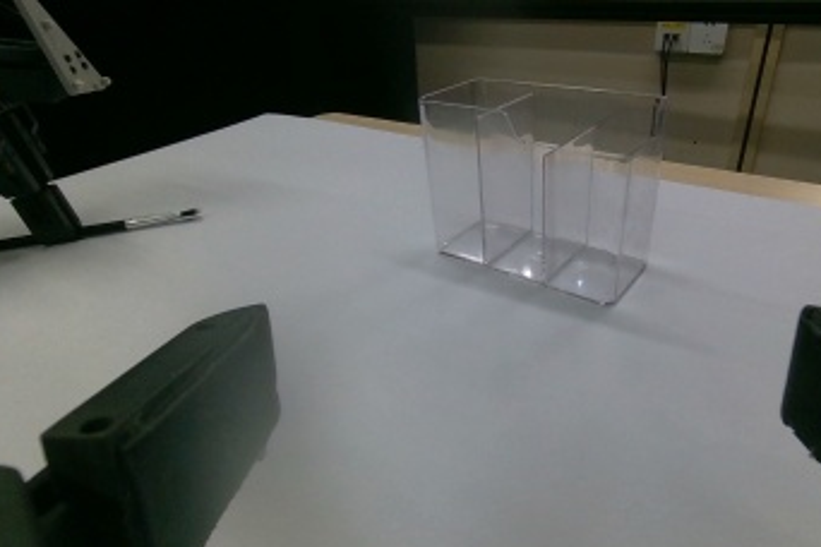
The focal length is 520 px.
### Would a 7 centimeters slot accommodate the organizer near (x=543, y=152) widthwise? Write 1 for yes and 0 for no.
0

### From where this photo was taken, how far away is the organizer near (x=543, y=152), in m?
0.263

